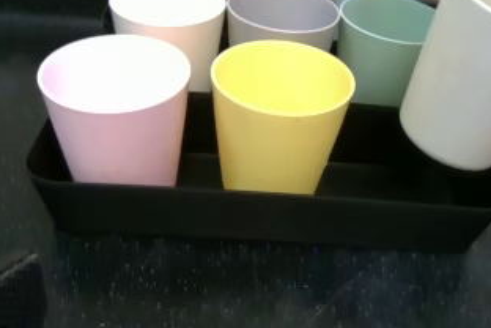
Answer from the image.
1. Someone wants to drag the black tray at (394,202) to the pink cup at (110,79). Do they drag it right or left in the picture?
Left
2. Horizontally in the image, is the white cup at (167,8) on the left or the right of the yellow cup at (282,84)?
Left
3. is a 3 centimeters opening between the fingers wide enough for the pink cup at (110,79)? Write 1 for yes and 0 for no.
0
